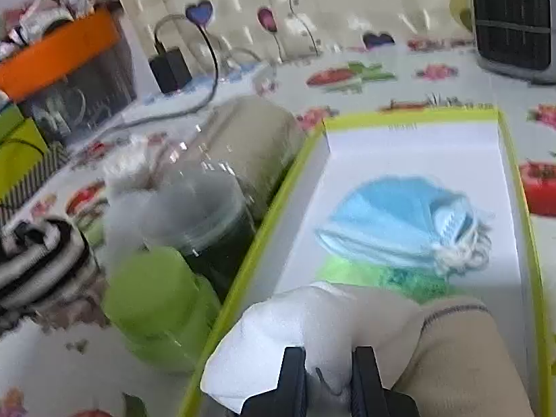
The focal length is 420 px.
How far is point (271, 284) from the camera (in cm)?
25.2
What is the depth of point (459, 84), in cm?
42.3
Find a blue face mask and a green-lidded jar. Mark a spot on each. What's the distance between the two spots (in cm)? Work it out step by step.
Blue face mask: at (391, 221), depth ≈ 22.3 cm
Green-lidded jar: at (162, 307), depth ≈ 18.9 cm
Difference in the image plane ≈ 12.2 cm
Depth difference = 22.3 - 18.9 = 3.4 cm
Distance = sqrt(difference in the image plane^2 + depth difference^2) = sqrt(12.2^2 + 3.4^2) = 12.7 cm
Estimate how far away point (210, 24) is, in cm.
59.1
